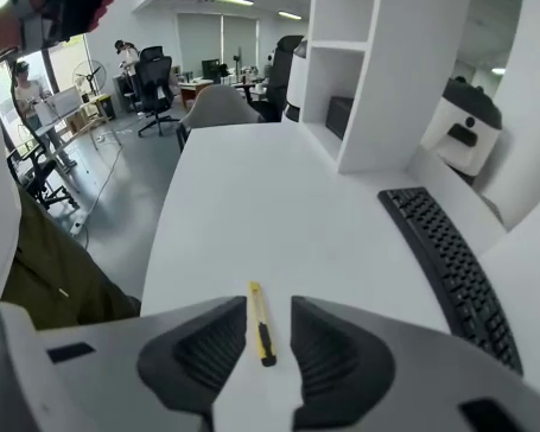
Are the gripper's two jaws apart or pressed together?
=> The gripper's two jaws are apart.
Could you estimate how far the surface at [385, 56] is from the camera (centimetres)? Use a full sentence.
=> The photo places the surface at [385, 56] at a depth of 19.6 cm.
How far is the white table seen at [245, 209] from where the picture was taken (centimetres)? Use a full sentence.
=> The camera sees the white table seen at [245, 209] at a depth of 30.2 cm.
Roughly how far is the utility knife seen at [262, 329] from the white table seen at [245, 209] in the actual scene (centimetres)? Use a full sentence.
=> The distance from the utility knife seen at [262, 329] to the white table seen at [245, 209] is 18.5 cm.
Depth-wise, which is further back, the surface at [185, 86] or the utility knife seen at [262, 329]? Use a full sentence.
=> Of the surface at [185, 86] and the utility knife seen at [262, 329], the more remote from the camera is the surface at [185, 86].
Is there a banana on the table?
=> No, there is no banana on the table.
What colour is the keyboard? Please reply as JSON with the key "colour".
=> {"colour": "black"}
